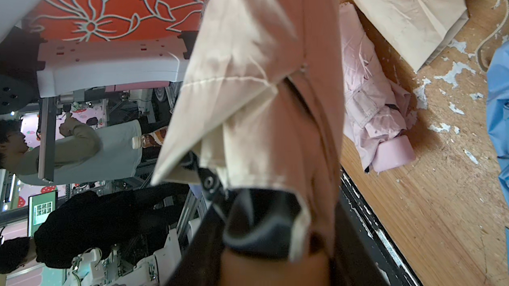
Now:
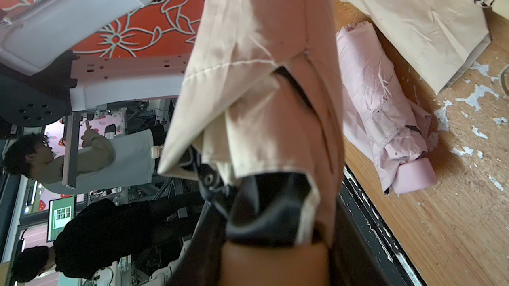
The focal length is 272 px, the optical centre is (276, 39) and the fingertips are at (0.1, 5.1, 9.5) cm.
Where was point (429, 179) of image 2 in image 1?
[407, 156]
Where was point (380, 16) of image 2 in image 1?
out of view
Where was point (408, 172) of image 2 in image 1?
[388, 150]
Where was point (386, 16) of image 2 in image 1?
out of view
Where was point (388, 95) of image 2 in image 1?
[368, 74]
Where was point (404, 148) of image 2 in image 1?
[384, 127]
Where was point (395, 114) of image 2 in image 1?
[375, 94]
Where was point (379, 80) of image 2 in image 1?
[360, 60]
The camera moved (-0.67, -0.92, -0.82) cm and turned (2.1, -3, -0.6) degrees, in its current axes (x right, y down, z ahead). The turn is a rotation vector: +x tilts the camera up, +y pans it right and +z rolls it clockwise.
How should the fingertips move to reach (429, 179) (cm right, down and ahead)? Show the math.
Same point in image 1: (407, 156)
Lens distortion: small
Corrected for the turn = (407, 156) rotated by (-2.1, 3, 0.6) degrees = (426, 173)
Parallax in y = 173 - 179 = -6 px, too small to triangulate
Estimated depth ≈ 26.5 cm
Right of the camera ≈ 14.9 cm
Down from the camera ≈ 12.8 cm
Offset = (right, down, depth) - fingertips = (14.9, 12.8, 26.5) - (0.1, 5.1, 9.5) = (14.8, 7.7, 17.0) cm
Is that point where the fingertips would close? no
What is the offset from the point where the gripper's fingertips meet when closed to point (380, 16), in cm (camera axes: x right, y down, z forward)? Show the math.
Same point in image 1: out of view, so can't triangulate
Estimated depth ≈ 32.1 cm
Right of the camera ≈ 12.3 cm
Down from the camera ≈ -2.5 cm
Offset = (right, down, depth) - fingertips = (12.3, -2.5, 32.1) - (0.1, 5.1, 9.5) = (12.2, -7.6, 22.6) cm
Is that point where the fingertips would close? no
